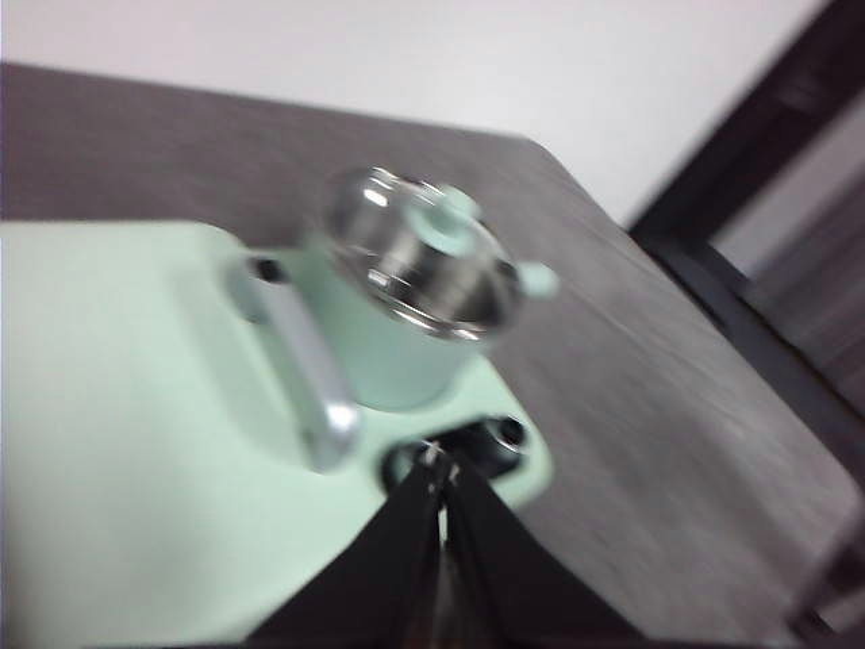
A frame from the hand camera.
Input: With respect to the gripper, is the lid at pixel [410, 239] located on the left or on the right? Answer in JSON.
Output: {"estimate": "left"}
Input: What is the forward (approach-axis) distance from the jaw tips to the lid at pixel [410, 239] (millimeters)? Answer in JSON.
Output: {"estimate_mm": 298}
